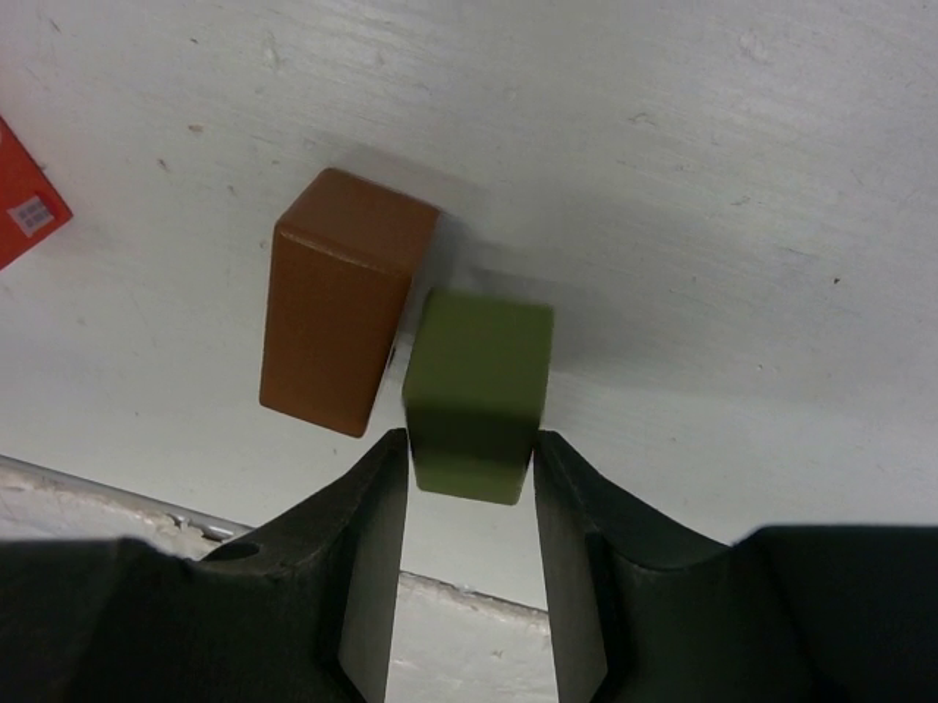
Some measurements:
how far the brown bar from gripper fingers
5 centimeters

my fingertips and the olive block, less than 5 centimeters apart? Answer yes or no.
yes

